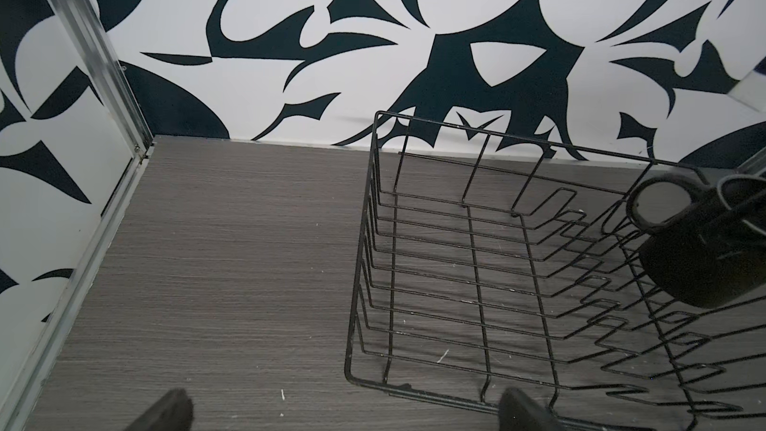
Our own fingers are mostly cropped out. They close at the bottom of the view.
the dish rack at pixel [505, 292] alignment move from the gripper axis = 22.4 cm right; 17.5 cm down
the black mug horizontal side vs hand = Right
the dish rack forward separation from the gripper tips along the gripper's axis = 28.2 cm
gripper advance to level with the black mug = 18.1 cm
